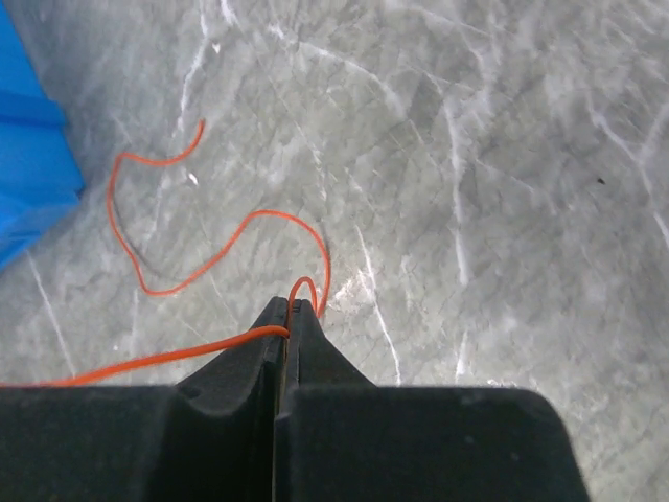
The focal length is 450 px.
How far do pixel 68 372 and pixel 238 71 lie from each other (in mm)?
242

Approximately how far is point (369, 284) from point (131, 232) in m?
0.154

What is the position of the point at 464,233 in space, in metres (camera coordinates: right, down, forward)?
(0.059, -0.008, 0.210)

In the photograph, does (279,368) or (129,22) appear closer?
(279,368)

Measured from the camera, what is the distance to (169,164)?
0.259 m

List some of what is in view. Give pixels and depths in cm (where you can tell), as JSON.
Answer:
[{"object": "table", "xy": [536, 209], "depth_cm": 19.9}, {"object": "orange cable", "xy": [263, 214]}]

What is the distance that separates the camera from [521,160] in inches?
7.82

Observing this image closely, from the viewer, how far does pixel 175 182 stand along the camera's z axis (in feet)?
0.851

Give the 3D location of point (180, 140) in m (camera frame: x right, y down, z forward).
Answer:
(-0.089, -0.063, 0.255)

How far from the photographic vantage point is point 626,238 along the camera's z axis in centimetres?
19.0

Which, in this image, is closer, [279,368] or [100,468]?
[100,468]

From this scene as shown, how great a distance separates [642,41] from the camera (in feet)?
0.588

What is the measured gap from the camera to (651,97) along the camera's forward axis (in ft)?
0.593

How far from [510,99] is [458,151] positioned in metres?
0.029

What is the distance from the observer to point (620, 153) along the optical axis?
187mm

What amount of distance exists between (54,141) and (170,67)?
0.092 metres

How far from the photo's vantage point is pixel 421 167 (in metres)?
0.213

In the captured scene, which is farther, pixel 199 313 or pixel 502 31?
pixel 199 313
